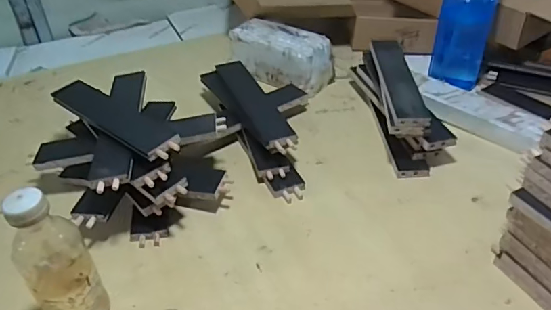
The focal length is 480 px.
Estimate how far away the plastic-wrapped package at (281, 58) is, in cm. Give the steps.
Opposite edges: (228, 36), (333, 67)
Actual size ≈ 23.9 cm
Size in the image = √((333 − 228)² + (67 − 36)²) = 109 px
Distance = focal length × actual size ÷ size in the image = 480 × 23.9 ÷ 109 = 105.2 cm
